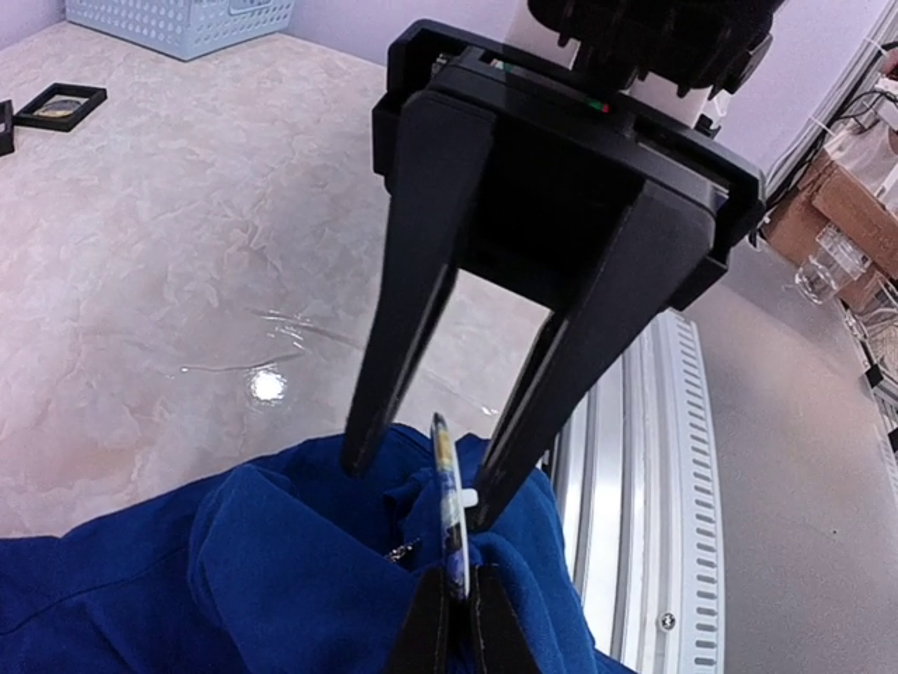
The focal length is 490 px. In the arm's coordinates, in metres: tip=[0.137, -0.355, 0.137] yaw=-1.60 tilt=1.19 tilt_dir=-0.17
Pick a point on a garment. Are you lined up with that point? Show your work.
Garment: pixel (250, 569)
Spot straight below the gripper: (449, 587)
Offset right in the image ≈ -0.042 m
Offset up in the image ≈ 0.008 m
Image right, in the arm's axes = (cos(yaw), sin(yaw)) = (cos(-1.60), sin(-1.60)) = (-0.029, -1.000)
Image up, in the arm's axes = (-sin(yaw), cos(yaw)) = (1.000, -0.029)
Move = offset right · image right + offset up · image up = -0.042 · (-0.029, -1.000) + 0.008 · (1.000, -0.029) = (0.009, 0.042) m
Target = tip + move = (0.137, -0.355) + (0.009, 0.042) = (0.146, -0.313) m
Length of the move = √(0.009² + 0.042²) = 0.043 m
Lined up (within 0.02 m)? 0.043 ≥ 0.02, so no
